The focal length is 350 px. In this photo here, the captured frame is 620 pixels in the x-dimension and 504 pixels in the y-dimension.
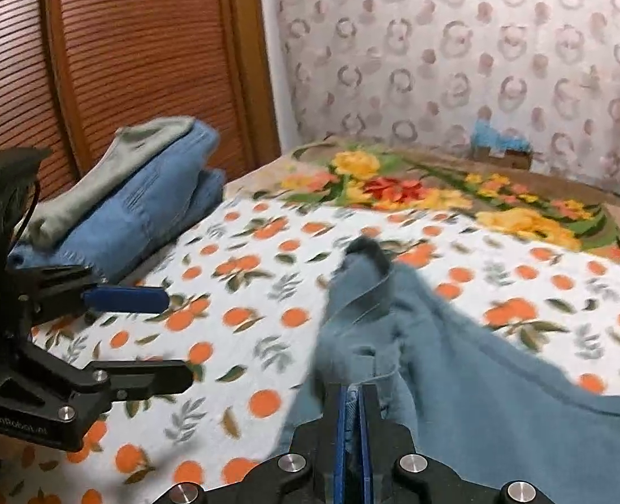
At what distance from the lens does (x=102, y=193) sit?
31.0cm

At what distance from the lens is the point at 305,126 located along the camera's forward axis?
2337mm

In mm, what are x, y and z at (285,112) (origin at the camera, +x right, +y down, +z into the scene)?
(-181, -952, 2315)

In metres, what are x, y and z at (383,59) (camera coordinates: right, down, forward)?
(0.383, -1.132, 1.835)

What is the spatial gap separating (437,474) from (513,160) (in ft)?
5.995

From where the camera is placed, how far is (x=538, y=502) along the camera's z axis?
0.166 ft

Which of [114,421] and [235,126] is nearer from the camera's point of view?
[114,421]

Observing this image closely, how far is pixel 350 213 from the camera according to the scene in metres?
0.346

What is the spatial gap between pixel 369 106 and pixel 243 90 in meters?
1.013

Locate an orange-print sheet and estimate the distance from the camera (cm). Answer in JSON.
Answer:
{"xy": [250, 328], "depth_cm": 22.9}

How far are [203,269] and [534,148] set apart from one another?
195.1 cm

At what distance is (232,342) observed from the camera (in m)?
0.221

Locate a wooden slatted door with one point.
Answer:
(13,63)

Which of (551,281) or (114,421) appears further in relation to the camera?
(551,281)

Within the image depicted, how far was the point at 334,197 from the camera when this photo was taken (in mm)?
1017

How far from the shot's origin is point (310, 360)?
200 mm

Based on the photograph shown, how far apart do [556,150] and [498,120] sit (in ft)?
1.195

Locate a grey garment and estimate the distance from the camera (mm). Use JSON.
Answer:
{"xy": [100, 175], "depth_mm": 317}

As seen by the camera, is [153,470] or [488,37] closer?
[153,470]

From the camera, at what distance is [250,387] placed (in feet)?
0.618

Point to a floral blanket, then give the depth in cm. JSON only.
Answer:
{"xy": [466, 198], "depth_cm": 96.7}
